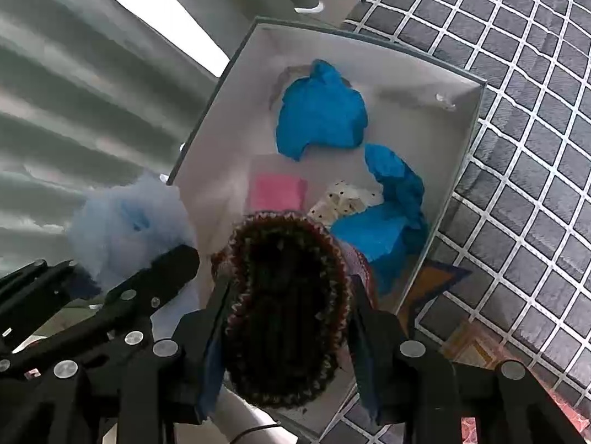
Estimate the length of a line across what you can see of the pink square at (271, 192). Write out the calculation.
Real size ≈ 5.6 cm
Edges: (248, 192), (306, 192)
Apparent size = 306 - 248 = 58 px
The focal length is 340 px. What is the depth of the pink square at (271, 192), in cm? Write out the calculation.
Depth = focal length · real size / apparent size = 340 · 5.6 / 58 = 32.8 cm
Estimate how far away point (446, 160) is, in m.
0.285
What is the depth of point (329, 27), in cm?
24.4
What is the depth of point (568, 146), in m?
0.246
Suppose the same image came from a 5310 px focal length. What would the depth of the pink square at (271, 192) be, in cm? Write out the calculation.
Depth = focal length · real size / apparent size = 5310 · 5.6 / 58 = 512.7 cm
